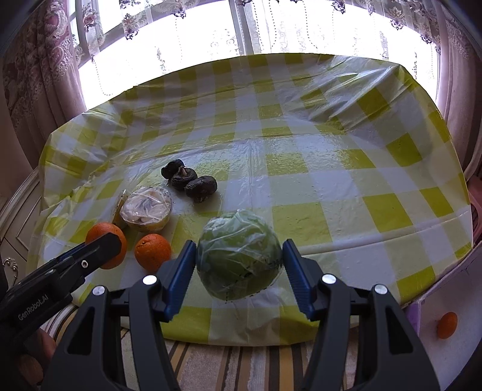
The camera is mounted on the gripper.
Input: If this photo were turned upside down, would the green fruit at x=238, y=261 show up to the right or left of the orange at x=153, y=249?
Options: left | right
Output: left
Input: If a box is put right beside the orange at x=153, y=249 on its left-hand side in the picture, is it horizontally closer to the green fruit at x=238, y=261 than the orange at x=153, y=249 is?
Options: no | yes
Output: no
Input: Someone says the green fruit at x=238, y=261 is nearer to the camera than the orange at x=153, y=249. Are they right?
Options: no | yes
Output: yes
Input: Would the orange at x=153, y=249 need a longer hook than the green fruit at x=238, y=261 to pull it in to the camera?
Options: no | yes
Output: yes
